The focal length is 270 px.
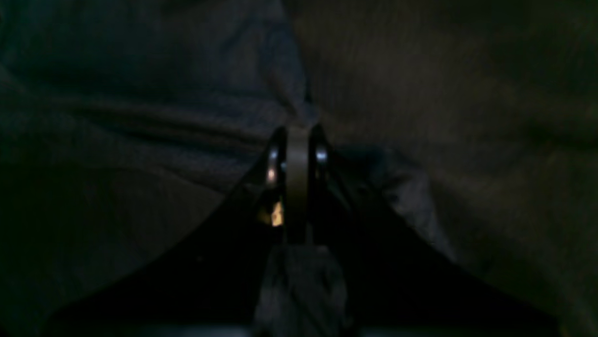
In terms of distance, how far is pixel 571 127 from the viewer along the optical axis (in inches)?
5.28

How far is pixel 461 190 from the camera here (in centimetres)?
14.5

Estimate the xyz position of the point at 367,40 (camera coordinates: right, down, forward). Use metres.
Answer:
(0.036, -0.066, 0.138)

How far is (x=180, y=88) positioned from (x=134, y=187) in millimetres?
64

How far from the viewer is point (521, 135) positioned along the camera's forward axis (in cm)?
13.8

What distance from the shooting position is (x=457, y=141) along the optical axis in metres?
0.142

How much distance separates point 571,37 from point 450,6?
62mm

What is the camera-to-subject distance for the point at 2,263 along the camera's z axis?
0.591 feet

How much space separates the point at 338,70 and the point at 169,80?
0.309 feet

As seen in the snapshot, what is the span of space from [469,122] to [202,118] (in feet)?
0.463

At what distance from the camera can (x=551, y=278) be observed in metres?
0.148

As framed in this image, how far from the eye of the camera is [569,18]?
12.8 cm

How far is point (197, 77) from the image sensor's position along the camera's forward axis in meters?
0.151

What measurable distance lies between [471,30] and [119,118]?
194mm

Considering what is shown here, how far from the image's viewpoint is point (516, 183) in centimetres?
14.2

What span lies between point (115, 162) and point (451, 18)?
19.9 cm

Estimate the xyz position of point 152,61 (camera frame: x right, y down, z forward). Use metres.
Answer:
(-0.083, -0.060, 0.153)

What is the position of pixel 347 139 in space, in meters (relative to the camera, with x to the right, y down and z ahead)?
(0.026, -0.016, 0.145)
